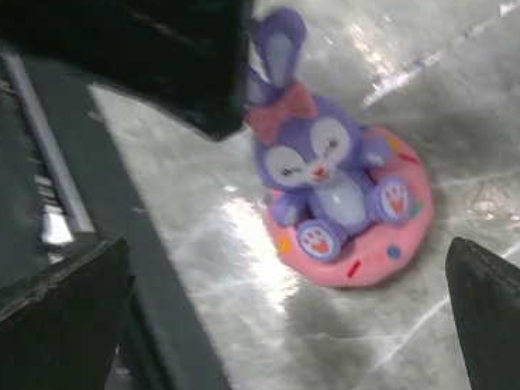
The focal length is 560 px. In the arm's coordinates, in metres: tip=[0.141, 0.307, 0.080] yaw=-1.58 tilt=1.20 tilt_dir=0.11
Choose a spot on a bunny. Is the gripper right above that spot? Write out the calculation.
Bunny: at (316, 154)
Going straight down, the gripper lands at: (333, 276)
Error right in the picture ≈ 0.002 m
Error up in the picture ≈ 0.036 m
Picture right, in the arm's axes = (cos(yaw), sin(yaw)) = (cos(-1.58), sin(-1.58)) = (-0.009, -1.000)
Picture up, in the arm's axes = (-sin(yaw), cos(yaw)) = (1.000, -0.009)
Move = error right × picture right + error up × picture up = 0.002 × (-0.009, -1.000) + 0.036 × (1.000, -0.009) = (0.036, -0.002) m
Goal = tip + move = (0.141, 0.307) + (0.036, -0.002) = (0.177, 0.305) m
Distance to move = √(0.036² + (-0.002)²) = 0.036 m
Lined up (within 0.02 m)? 0.036 ≥ 0.02, so no
